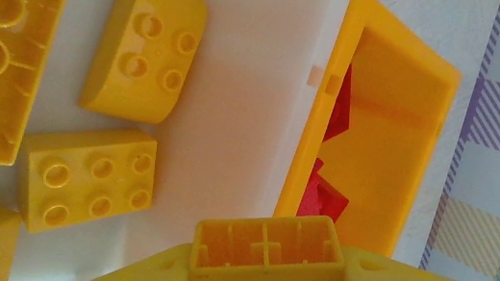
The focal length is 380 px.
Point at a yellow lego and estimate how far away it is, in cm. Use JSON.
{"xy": [153, 30], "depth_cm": 14.6}
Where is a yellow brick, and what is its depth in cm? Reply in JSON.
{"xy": [91, 174], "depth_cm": 14.5}
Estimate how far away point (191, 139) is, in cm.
15.9
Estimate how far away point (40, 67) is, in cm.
11.9
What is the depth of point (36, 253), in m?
0.160
